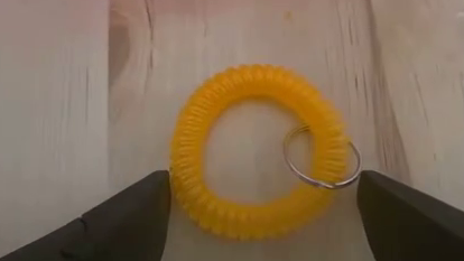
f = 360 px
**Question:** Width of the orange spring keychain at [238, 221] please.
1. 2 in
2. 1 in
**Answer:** 1. 2 in

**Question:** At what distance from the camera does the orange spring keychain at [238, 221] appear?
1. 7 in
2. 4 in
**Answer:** 2. 4 in

